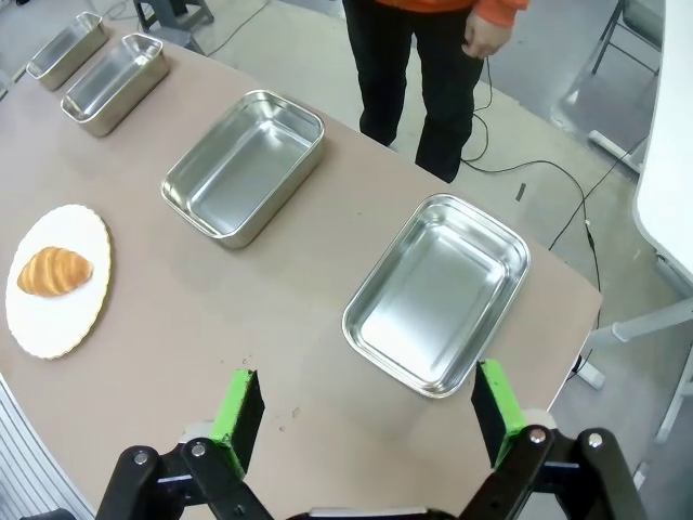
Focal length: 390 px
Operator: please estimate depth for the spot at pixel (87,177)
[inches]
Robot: 19.4 in
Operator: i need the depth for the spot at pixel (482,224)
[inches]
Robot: 15.1 in
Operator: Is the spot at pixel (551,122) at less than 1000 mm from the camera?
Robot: no
